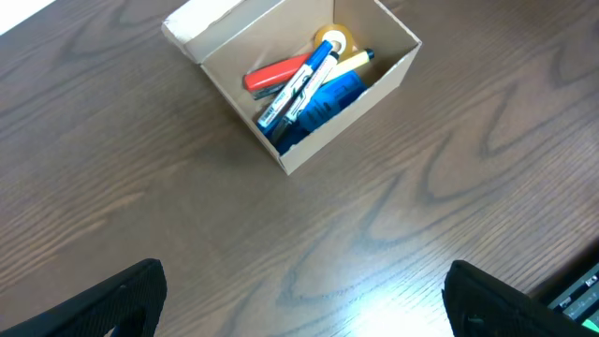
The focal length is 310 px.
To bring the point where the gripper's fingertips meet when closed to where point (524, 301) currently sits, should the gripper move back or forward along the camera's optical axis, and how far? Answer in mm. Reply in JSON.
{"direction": "back", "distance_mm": 29}

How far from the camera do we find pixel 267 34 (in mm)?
349

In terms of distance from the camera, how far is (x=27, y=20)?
46.1 cm

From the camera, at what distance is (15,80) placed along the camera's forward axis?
17.36 inches

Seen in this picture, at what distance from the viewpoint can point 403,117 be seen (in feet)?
1.293

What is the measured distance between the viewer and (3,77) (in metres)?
0.443

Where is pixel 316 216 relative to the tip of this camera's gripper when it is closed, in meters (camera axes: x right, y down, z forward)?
(0.019, 0.025, 0.280)

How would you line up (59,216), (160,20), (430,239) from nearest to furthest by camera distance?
1. (430,239)
2. (59,216)
3. (160,20)

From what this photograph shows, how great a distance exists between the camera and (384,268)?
0.359 m

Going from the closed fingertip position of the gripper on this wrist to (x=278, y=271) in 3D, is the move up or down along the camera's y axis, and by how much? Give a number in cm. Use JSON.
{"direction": "down", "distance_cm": 8.9}

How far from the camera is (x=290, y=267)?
1.199ft

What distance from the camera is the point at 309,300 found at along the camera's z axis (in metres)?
0.357

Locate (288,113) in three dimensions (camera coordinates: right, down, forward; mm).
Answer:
(-16, -67, 370)

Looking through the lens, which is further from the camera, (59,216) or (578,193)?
(59,216)

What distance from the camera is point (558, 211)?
1.179 ft

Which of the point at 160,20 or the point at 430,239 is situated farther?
the point at 160,20

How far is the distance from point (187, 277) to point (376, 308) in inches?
9.02

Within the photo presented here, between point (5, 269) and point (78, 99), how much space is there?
0.239 meters

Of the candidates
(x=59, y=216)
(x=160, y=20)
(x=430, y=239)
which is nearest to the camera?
(x=430, y=239)

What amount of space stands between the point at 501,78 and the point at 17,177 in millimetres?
664

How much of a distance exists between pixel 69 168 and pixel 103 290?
0.433 meters

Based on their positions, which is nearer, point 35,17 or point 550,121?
point 550,121

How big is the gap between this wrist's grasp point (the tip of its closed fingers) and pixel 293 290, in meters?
0.287

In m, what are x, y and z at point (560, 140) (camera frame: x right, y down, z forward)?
(0.323, -0.035, 0.376)

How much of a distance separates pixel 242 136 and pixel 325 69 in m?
0.136

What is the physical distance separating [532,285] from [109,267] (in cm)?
50.7

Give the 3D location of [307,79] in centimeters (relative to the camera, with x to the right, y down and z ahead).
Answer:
(0.7, -11.3, 38.1)
